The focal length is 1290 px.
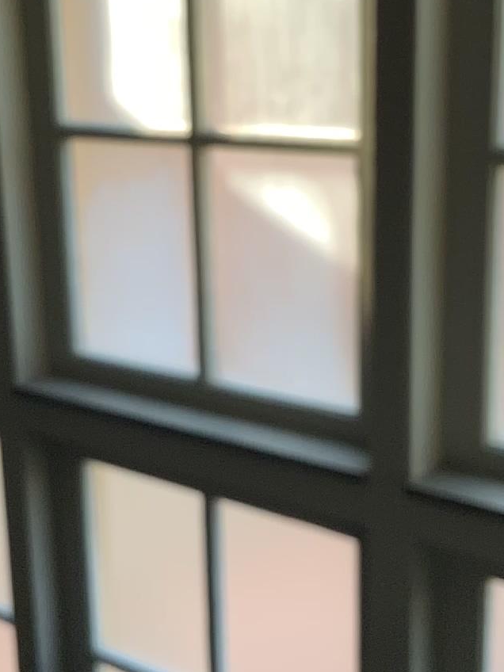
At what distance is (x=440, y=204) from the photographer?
3.58 metres

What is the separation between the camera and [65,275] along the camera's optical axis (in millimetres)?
4693

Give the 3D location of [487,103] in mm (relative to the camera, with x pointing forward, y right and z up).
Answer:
(3530, 627, 622)

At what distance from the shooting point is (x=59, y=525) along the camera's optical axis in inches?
192

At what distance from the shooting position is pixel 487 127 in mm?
3549

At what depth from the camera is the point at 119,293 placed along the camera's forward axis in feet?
15.2

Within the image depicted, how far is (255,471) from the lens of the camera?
4087 mm

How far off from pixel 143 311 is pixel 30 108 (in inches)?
31.8

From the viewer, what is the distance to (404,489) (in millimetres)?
3736

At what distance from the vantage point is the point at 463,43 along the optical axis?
11.4 ft

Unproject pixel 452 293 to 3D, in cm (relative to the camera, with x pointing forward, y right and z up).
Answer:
(365, 55, 12)

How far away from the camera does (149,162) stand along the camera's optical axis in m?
4.51

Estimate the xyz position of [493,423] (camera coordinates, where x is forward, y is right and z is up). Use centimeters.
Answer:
(382, 70, -26)
